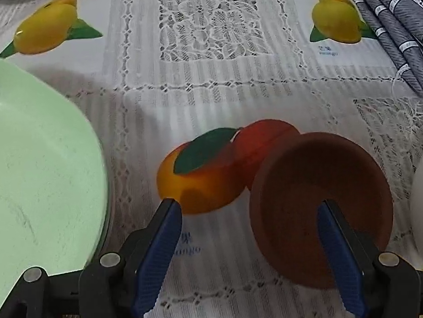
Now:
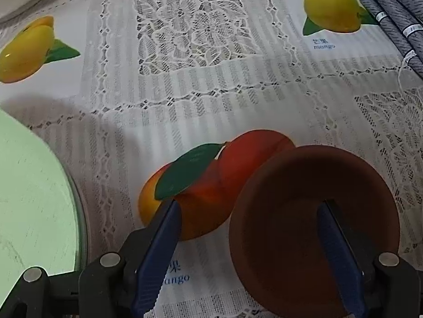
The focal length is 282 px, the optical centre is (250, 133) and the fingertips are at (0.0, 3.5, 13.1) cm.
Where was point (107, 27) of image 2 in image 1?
[130, 13]
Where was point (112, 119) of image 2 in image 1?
[133, 98]
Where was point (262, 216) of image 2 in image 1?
[274, 192]
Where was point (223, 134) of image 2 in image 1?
[237, 120]
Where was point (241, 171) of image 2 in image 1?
[254, 153]
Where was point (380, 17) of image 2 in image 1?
[379, 32]
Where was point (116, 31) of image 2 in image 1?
[138, 18]
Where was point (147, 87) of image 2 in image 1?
[167, 72]
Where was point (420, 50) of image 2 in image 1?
[413, 64]
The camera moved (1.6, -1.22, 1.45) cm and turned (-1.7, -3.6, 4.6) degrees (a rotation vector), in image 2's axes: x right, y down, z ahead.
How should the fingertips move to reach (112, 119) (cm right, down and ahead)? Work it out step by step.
In image 1: (133, 98)
Lens distortion: too large to triangulate
Depth ~ 14.2 cm
Right of the camera ~ -7.6 cm
Down from the camera ~ -0.8 cm
Offset = (right, down, depth) - fingertips = (-7.6, -0.8, 14.2) - (0.0, 3.5, 13.1) = (-7.6, -4.3, 1.1) cm
Is that point where the fingertips would close? no
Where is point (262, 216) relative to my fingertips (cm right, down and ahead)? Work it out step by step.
In image 1: (274, 192)
Lens distortion: small
With the camera's turn undone = (274, 192) rotated by (1.7, 3.6, -4.6) degrees = (296, 181)
Shift in y = 181 - 216 = -35 px
Pixels from centre = 181 - 133 = 48 px
Depth = (focal length * move down - pixels from centre * move ahead) / shift = (282 * (-1.22) - 48 * 1.45) / (-35) = (-344.04 - 69.6) / (-35) = -413.64 / (-35) = 11.8 cm
Right of the camera = (x - centre x) * depth / focal length = (262 - 250) * 11.8 / 282 = 0.5 cm
Down from the camera = (y - centre y) * depth / focal length = (216 - 133) * 11.8 / 282 = 3.5 cm
Offset = (right, down, depth) - fingertips = (0.5, 3.5, 11.8) - (0.0, 3.5, 13.1) = (0.5, 0.0, -1.3) cm
Is that point where the fingertips would close? yes
